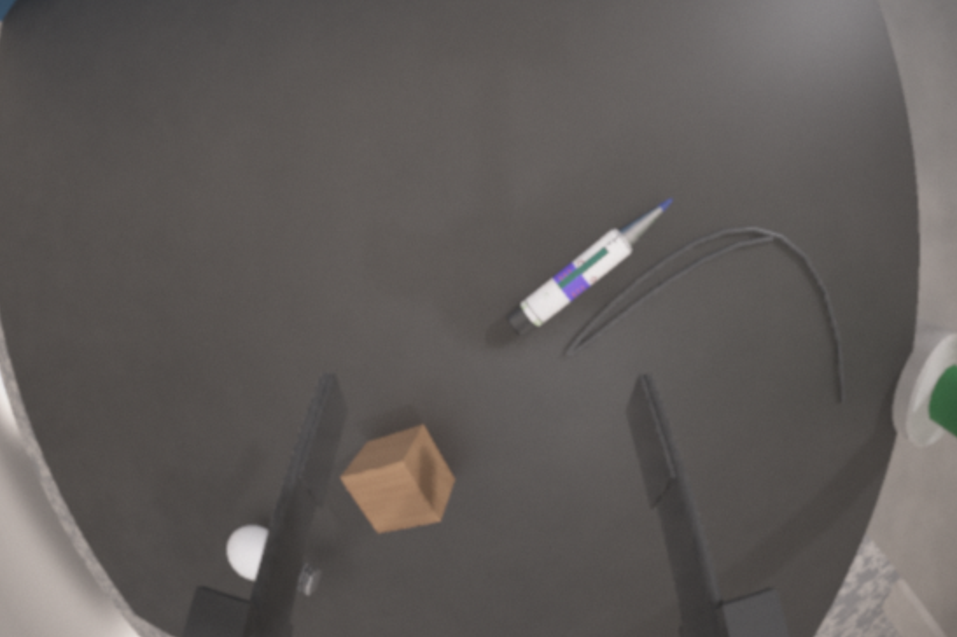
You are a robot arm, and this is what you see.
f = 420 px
With respect to the fingers, the point at (826, 401) is located on the right.
The forward offset of the marker near (581, 272) from the gripper's fingertips along the approach axis is 8.4 centimeters.
Aligning the TCP with the cube near (399, 480) requires a shift to the left.
Ignoring sideways offset, the cube near (399, 480) is ahead of the fingertips along the gripper's pointing direction by 2.4 centimeters.
